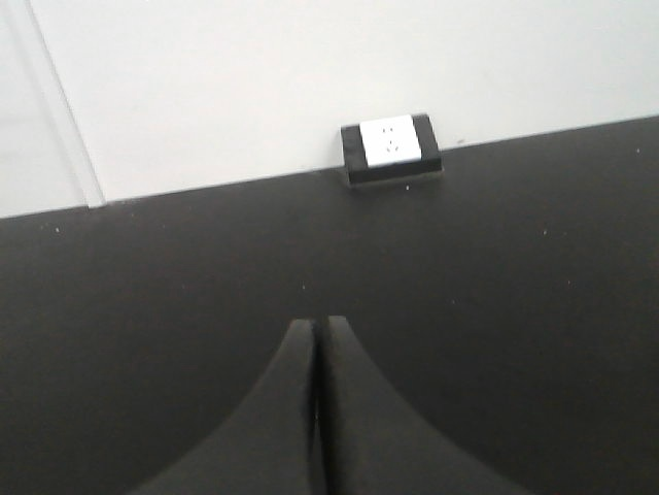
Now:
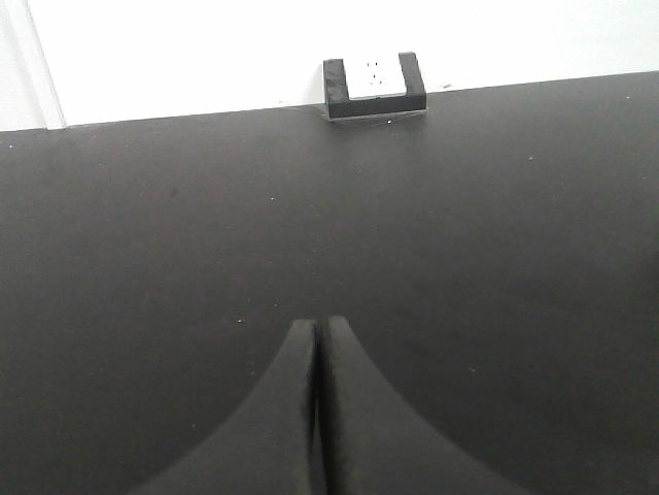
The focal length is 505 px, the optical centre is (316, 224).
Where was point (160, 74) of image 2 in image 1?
[189, 151]
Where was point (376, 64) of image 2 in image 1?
[391, 130]
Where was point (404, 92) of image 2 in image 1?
[419, 157]
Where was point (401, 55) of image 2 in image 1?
[414, 118]
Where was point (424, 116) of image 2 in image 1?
[440, 179]
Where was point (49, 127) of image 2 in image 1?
[90, 205]
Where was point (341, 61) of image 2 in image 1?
[357, 127]
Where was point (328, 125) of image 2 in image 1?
[349, 192]
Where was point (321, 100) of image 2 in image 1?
[341, 163]
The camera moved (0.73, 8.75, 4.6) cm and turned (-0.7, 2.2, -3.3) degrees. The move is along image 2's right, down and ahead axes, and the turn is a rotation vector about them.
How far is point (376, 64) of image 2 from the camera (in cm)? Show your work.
Same point in image 1: (391, 130)
Lens distortion: small
With the camera's turn undone = (391, 130) rotated by (0.7, -2.2, 3.3) degrees = (377, 128)
Parallax in y = 128 - 64 = 64 px
Pixels from centre = 128 - 224 = -96 px
Depth = (focal length × move down - pixels from centre × move ahead) / parallax = (505 × 8.75 - (-96) × 4.6) / 64 = (4418.75 - (-441.6)) / 64 = 4860.35 / 64 = 75.9 cm
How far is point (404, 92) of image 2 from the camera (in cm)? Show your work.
Same point in image 1: (419, 157)
Lens distortion: small
With the camera's turn undone = (419, 157) rotated by (0.7, -2.2, 3.3) degrees = (403, 157)
Parallax in y = 157 - 92 = 65 px
Pixels from centre = 157 - 224 = -67 px
Depth = (focal length × move down - pixels from centre × move ahead) / parallax = (505 × 8.75 - (-67) × 4.6) / 65 = (4418.75 - (-308.2)) / 65 = 4726.95 / 65 = 72.7 cm
